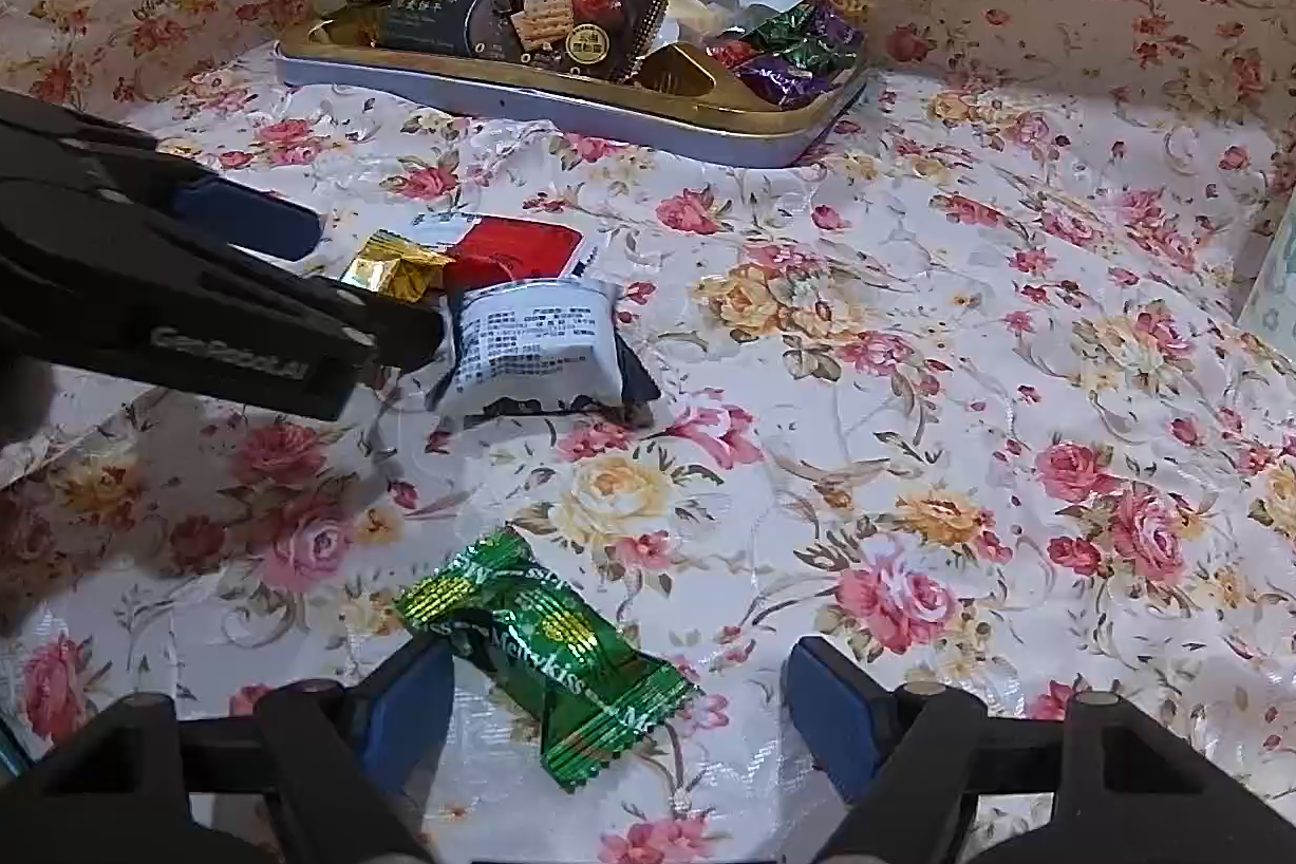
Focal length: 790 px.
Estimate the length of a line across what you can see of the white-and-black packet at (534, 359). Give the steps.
Physical size ≈ 3.8 cm
Edges: (525, 280), (542, 416)
Size in pixels = √((542 − 525)² + (416 − 280)²) = 137 px
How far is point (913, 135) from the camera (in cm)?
36.2
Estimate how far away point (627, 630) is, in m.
0.170
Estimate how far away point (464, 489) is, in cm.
19.5
